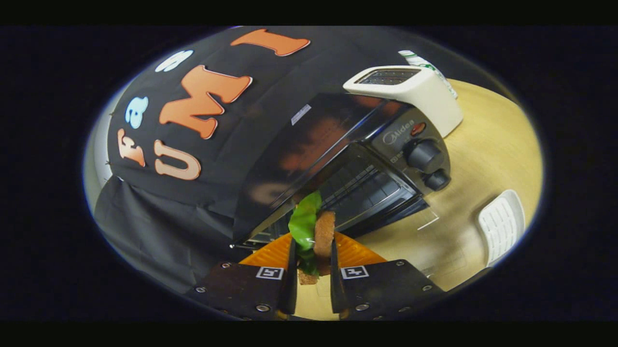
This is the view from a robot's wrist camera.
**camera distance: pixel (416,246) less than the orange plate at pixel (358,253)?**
No.

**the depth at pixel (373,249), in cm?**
Estimated at 22 centimeters.

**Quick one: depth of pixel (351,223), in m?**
Around 0.25 meters.

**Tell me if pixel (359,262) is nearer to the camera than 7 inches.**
Yes.

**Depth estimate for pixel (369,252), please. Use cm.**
Pixel (369,252) sits about 10 centimeters away.

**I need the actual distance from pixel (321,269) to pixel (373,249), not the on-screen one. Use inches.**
The distance is about 6 inches.

